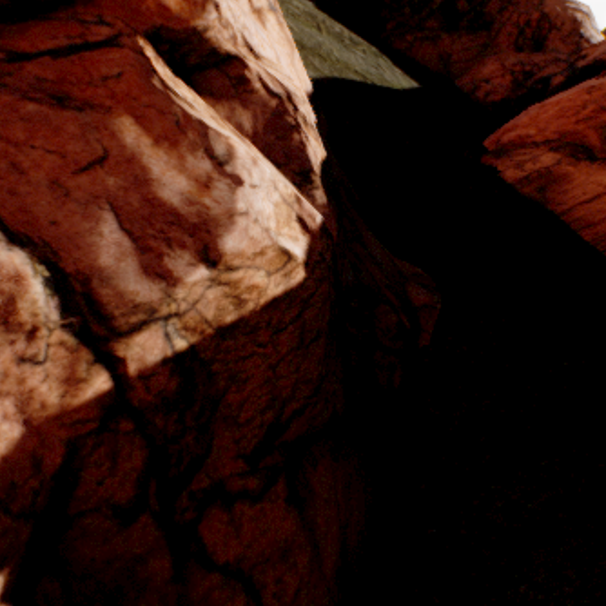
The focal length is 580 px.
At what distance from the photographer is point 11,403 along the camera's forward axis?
563 cm

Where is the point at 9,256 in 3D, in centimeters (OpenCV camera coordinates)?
(-291, -48, 602)

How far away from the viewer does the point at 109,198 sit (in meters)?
6.77

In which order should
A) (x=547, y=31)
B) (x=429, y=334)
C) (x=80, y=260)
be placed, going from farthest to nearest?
1. (x=547, y=31)
2. (x=429, y=334)
3. (x=80, y=260)

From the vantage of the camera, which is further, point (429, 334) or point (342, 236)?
point (429, 334)

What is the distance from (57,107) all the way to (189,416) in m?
4.13

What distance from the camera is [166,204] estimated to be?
6.95 metres

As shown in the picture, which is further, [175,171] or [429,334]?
[429,334]

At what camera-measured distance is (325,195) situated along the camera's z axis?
8997 mm

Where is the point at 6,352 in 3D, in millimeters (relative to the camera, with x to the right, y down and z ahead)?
(-2757, 449, 5693)

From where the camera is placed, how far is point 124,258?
6.44 m

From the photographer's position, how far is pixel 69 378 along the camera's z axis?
5.94 meters

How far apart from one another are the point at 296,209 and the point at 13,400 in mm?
4233

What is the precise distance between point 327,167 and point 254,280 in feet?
11.2

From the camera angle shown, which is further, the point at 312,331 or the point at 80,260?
the point at 312,331

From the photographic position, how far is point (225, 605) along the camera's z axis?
21.6 ft

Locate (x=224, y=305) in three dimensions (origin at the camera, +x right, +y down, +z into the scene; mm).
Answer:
(-903, 14, 6925)

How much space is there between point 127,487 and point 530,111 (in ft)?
56.0

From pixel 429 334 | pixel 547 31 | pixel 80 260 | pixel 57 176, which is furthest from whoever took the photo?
pixel 547 31

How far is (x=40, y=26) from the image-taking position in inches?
324

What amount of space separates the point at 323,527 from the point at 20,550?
3669mm

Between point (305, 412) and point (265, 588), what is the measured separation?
217cm

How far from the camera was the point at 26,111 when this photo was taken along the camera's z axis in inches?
284
